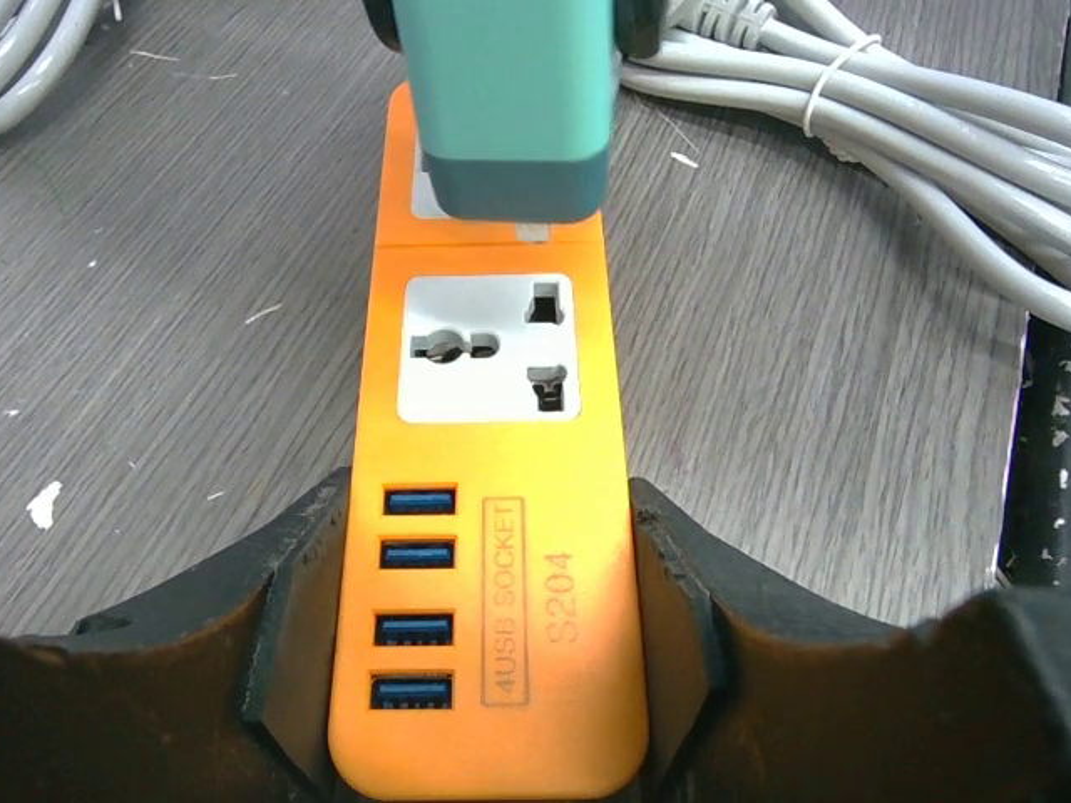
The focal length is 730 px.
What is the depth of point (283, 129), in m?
0.213
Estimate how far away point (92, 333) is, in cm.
17.8
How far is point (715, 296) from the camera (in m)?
0.182
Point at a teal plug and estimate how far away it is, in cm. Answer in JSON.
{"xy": [509, 102], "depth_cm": 9.2}
